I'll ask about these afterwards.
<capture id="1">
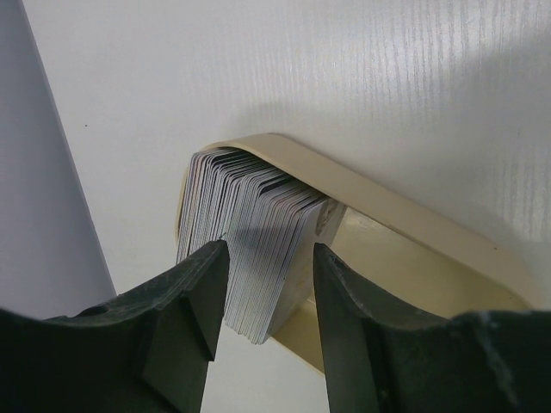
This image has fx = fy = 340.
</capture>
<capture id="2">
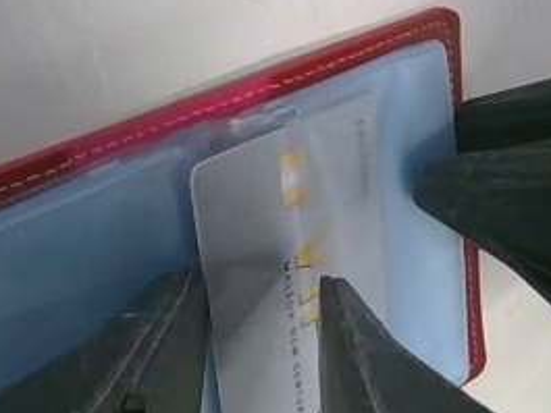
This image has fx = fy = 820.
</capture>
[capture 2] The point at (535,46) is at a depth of 22.3 cm.
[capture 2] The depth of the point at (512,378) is 26.1 cm.
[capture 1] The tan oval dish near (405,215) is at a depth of 15.6 cm.
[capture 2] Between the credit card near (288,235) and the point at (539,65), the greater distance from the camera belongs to the point at (539,65).
